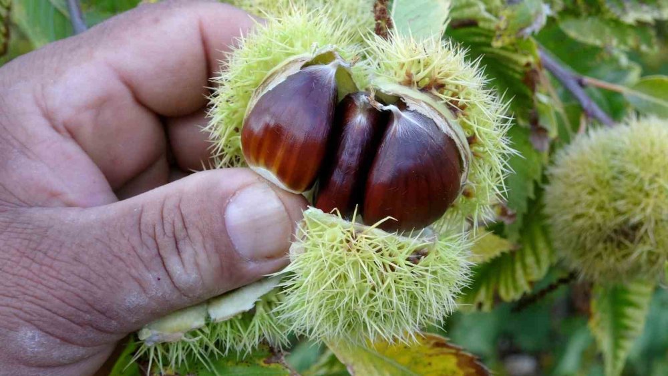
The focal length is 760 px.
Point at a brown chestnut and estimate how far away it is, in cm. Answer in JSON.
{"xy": [292, 127], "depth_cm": 17.7}
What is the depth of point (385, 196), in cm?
17.5
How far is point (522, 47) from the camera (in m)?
0.232
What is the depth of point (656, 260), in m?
0.242
